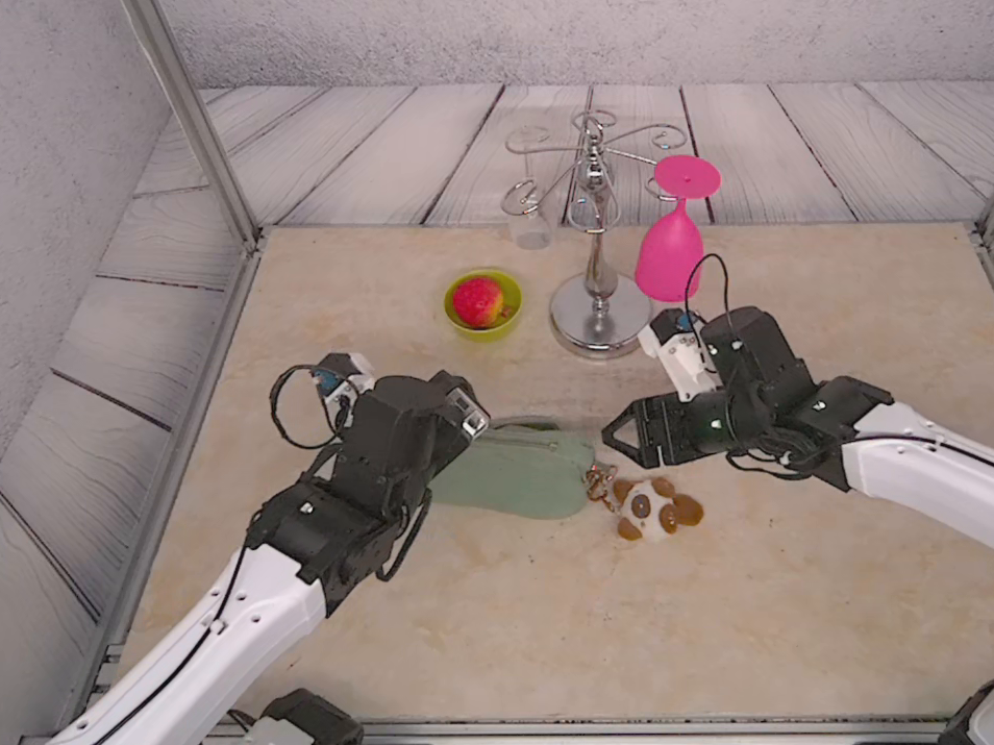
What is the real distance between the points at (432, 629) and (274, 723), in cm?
22.5
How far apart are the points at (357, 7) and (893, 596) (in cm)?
94.4
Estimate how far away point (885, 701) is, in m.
0.803
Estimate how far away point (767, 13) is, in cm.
100.3
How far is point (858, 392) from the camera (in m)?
0.625
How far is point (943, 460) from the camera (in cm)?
54.0
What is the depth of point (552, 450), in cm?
84.4
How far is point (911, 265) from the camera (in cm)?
120.1
